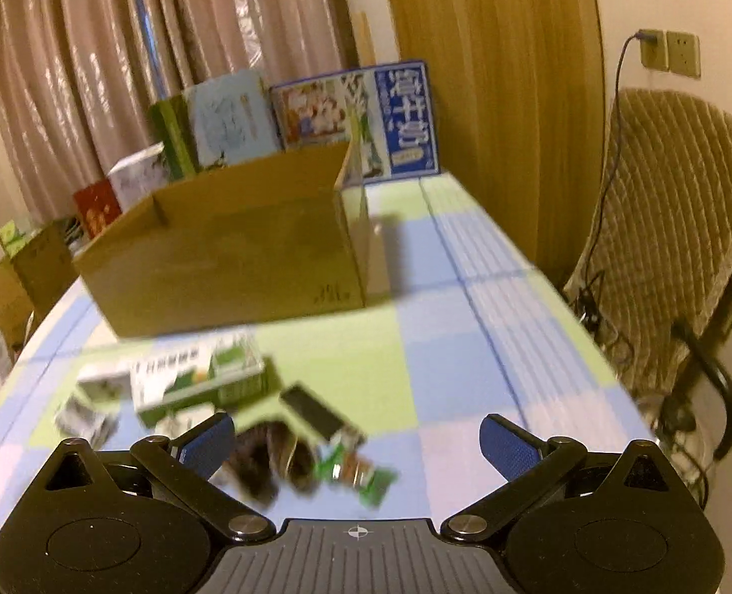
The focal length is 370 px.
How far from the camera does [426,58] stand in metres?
0.639

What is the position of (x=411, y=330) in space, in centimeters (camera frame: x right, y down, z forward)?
(4.2, 3.1, 34.5)

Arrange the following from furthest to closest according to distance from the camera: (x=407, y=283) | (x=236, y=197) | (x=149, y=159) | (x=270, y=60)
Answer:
(x=270, y=60) > (x=149, y=159) > (x=236, y=197) > (x=407, y=283)

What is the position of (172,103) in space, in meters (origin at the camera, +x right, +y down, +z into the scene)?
(-0.332, -0.345, 0.528)

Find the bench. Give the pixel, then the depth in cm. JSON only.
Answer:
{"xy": [458, 371], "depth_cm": 29.3}

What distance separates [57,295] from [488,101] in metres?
1.528

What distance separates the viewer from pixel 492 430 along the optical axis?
113 mm

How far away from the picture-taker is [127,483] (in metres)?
0.069

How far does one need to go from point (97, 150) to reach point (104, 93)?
269 millimetres

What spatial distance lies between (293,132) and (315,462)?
1.920 ft

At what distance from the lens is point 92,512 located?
4.6 cm

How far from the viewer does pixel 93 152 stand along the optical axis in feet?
4.247

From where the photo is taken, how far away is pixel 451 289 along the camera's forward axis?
0.386m

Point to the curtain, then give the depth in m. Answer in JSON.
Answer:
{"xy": [82, 81], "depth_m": 1.106}

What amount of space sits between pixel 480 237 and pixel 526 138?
1.514 feet

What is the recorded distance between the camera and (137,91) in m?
1.212

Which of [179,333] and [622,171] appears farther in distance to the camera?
[622,171]

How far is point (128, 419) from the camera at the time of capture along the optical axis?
301 mm

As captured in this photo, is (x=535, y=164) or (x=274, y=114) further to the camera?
(x=535, y=164)
